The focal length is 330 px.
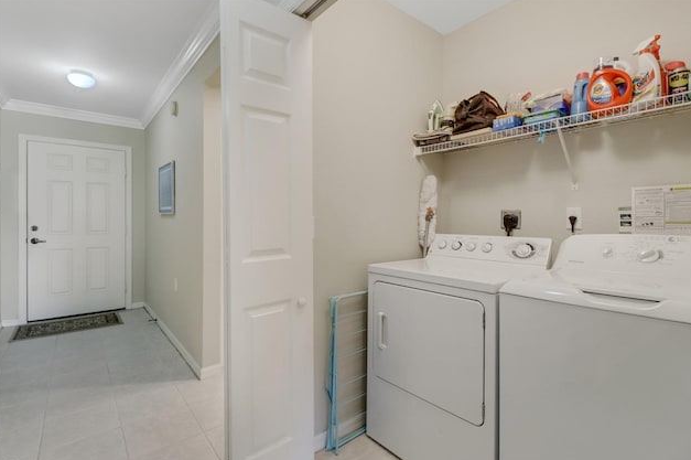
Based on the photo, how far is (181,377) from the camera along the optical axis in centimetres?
248

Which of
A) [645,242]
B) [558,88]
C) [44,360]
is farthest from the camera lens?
[44,360]

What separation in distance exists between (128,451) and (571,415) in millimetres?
2031

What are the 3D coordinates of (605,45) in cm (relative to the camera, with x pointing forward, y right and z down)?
(162, 128, -91)

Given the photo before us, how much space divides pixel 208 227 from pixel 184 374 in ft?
3.78

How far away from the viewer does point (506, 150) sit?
2.02m

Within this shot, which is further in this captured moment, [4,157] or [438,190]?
[4,157]

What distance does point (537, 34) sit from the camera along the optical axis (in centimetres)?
187

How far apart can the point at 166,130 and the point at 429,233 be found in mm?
2740

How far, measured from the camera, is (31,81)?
9.98 ft

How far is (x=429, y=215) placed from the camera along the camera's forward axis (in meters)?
2.14

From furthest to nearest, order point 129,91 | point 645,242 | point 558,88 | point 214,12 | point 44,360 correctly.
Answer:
point 129,91 → point 44,360 → point 214,12 → point 558,88 → point 645,242

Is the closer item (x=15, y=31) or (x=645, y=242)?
(x=645, y=242)

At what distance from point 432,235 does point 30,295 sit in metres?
4.42

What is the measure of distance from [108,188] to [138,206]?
1.26 ft

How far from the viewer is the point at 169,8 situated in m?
2.08

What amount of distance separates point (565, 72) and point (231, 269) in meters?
1.96

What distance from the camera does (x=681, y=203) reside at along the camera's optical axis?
1378 millimetres

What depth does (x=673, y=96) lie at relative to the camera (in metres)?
1.28

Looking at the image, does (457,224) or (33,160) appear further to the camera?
(33,160)

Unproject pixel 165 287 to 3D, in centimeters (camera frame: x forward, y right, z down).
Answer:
(335, -182, 58)

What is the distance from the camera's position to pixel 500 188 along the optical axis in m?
2.05

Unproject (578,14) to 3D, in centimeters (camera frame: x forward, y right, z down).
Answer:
(171, 121, -111)
